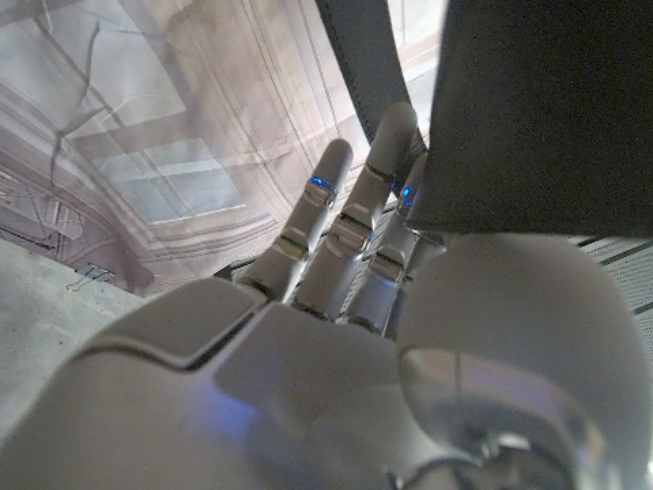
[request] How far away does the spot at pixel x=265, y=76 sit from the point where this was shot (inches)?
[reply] 13.8
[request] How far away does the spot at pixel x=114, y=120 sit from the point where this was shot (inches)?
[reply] 16.1
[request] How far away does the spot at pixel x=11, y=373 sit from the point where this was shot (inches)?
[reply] 24.0
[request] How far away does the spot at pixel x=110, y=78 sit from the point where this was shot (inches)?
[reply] 14.7
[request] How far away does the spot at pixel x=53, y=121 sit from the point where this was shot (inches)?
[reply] 16.6
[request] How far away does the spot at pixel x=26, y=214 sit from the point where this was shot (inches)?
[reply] 20.2
